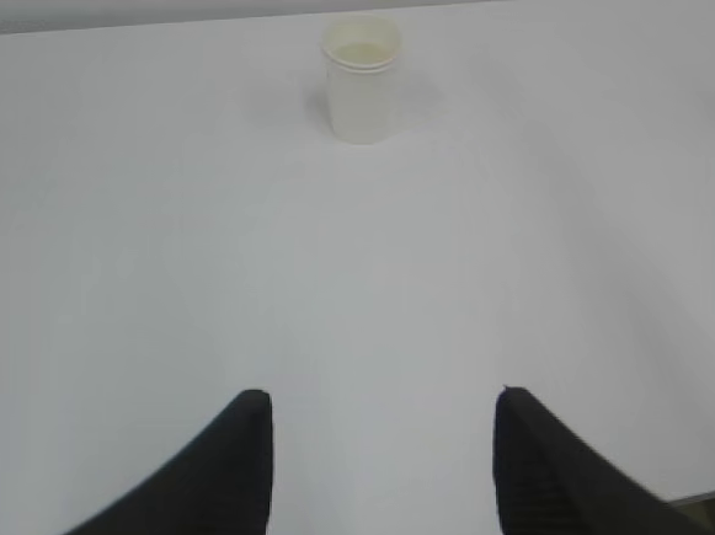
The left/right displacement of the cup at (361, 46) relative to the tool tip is 0.015 metres left.
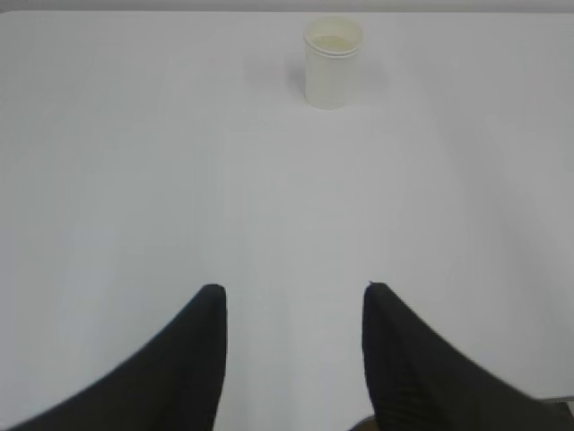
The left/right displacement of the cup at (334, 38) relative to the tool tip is 0.049 metres right.
